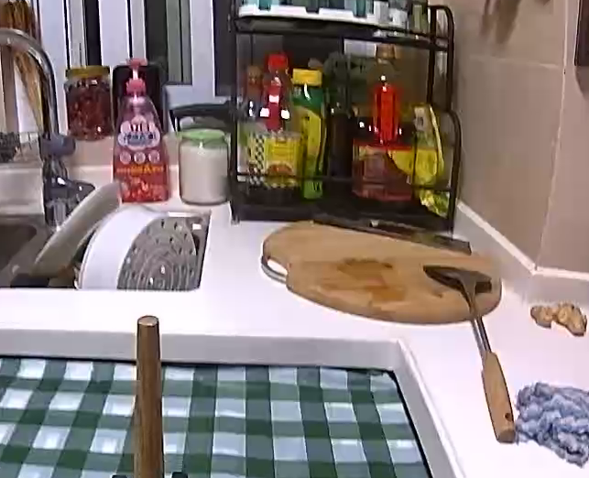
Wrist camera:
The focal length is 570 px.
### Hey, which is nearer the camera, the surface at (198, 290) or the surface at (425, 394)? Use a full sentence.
Of the surface at (198, 290) and the surface at (425, 394), the lower depth value goes to the surface at (425, 394).

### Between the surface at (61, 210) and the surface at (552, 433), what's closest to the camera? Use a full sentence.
Of the surface at (61, 210) and the surface at (552, 433), the one in front from the camera's view is the surface at (552, 433).

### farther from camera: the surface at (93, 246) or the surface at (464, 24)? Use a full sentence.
Of the surface at (93, 246) and the surface at (464, 24), the one sitting further away is the surface at (464, 24).

